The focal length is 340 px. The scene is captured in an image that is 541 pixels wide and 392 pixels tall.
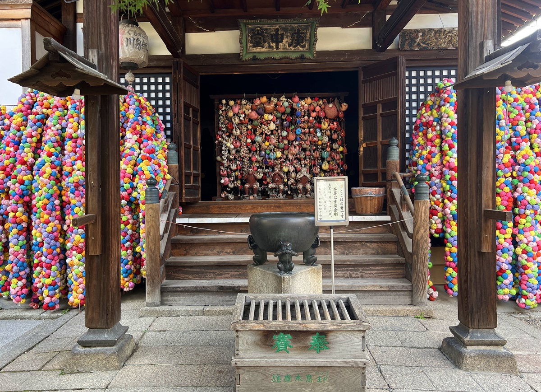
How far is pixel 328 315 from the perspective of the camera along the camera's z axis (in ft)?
7.27

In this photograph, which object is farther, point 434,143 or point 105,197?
point 434,143

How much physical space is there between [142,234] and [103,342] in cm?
161

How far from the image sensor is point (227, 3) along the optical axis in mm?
5641

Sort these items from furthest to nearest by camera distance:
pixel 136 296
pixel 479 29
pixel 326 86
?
pixel 326 86 > pixel 136 296 > pixel 479 29

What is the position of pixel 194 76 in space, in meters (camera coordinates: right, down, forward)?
(-1.34, -2.11, 5.94)

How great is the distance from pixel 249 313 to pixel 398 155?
3.70m

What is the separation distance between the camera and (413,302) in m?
3.94

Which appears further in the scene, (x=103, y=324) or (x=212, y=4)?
(x=212, y=4)

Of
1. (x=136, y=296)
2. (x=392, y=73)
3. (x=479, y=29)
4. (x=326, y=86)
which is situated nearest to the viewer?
(x=479, y=29)

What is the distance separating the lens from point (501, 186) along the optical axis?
411 cm

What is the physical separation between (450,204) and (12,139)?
5.58m

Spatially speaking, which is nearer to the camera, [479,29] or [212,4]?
[479,29]

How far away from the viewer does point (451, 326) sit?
3.08 m

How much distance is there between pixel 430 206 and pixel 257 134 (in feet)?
13.9

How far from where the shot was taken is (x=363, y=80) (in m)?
5.95

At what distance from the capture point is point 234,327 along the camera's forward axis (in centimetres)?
210

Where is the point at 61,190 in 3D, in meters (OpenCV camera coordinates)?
(-2.63, -0.07, 4.22)

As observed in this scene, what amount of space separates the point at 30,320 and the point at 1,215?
1.39m

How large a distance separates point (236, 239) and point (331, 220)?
6.60ft

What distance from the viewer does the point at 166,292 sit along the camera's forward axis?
13.4ft

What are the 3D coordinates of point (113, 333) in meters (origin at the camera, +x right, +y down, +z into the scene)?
(-1.34, 1.17, 2.87)

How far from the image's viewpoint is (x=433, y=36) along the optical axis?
567cm
